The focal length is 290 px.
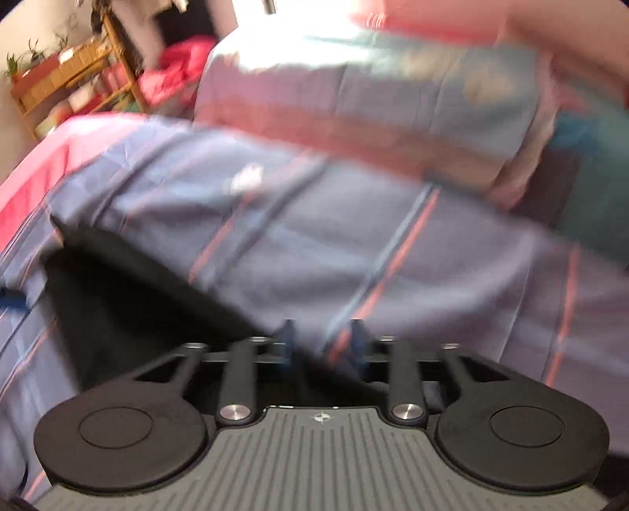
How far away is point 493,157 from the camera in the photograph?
1.480 ft

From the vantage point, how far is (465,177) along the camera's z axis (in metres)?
0.51

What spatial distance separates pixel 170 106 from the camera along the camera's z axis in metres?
1.53

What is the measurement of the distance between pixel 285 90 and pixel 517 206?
0.62 meters

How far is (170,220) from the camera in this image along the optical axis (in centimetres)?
26.4

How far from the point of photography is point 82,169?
413 millimetres

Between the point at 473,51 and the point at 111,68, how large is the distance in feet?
6.25

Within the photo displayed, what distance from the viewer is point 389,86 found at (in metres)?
0.52

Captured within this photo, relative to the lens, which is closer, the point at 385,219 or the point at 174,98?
the point at 385,219

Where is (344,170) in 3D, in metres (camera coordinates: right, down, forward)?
(0.027, -0.082, 0.284)

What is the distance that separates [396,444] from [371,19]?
4.575 ft

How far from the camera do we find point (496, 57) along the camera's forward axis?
500 mm

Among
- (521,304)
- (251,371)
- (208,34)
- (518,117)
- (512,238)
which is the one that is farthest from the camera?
(208,34)

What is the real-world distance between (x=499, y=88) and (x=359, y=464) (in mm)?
604

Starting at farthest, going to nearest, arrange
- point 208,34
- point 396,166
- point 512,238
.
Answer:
point 208,34 > point 396,166 > point 512,238

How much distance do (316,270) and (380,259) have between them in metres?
0.04

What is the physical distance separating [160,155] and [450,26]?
1081mm

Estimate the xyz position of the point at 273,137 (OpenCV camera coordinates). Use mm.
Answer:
(-129, -334, 800)

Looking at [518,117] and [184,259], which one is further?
[518,117]

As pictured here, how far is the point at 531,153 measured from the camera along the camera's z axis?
39.9 centimetres

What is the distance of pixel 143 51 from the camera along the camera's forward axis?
1.35 metres

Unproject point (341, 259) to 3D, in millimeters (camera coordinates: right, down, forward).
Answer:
(17, 5, 207)

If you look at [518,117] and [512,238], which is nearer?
[512,238]
